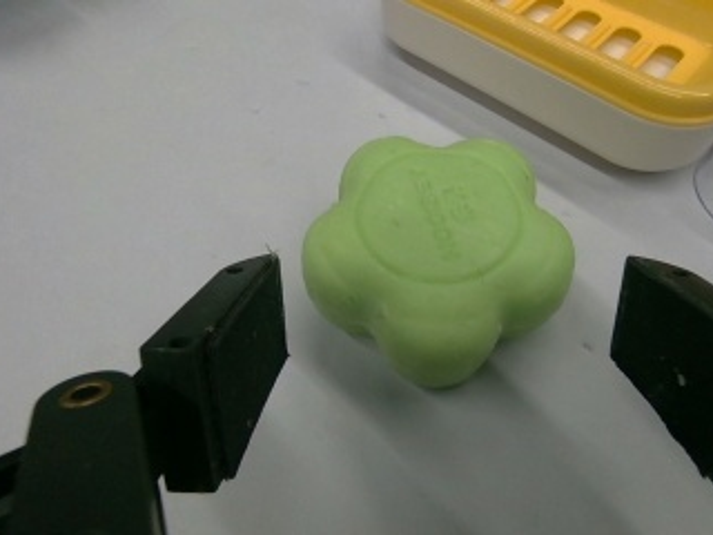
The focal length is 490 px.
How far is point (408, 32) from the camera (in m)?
0.177
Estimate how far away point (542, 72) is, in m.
0.148
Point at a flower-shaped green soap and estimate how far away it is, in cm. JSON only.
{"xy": [437, 257], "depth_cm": 10.5}
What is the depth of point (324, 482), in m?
0.115
